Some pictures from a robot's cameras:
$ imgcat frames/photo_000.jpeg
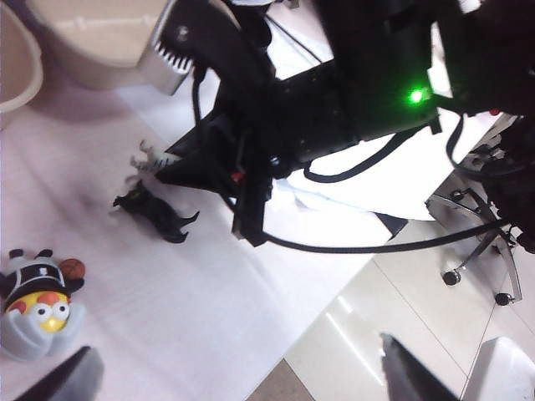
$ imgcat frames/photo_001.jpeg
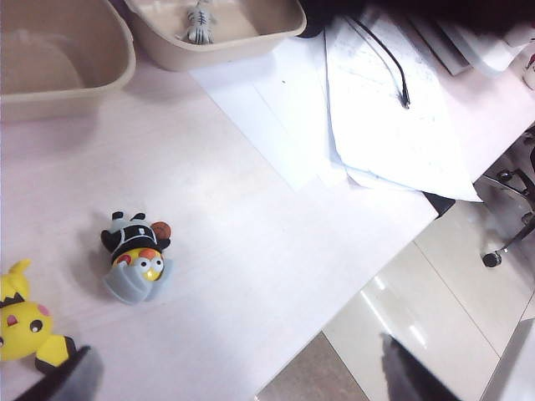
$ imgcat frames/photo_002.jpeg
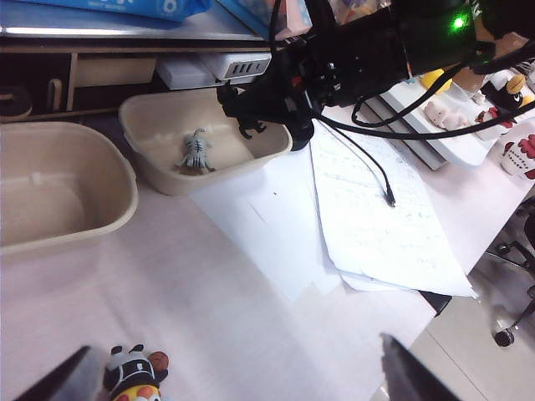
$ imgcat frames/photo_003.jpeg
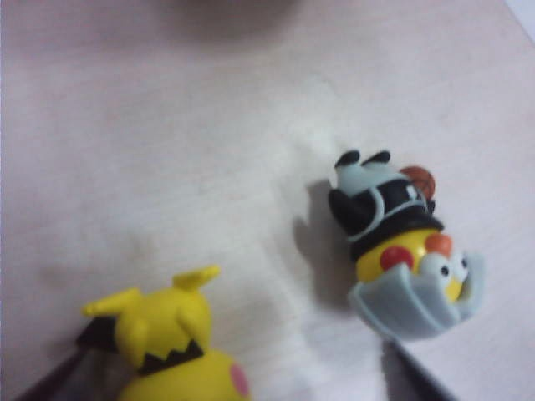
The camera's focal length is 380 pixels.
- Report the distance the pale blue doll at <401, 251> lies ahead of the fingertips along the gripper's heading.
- 0.021 meters.
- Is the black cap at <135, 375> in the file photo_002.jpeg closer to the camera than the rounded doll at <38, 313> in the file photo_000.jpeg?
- No.
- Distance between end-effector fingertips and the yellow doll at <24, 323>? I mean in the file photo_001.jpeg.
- 0.156 meters.
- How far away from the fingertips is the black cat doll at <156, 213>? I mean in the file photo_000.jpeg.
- 0.194 meters.
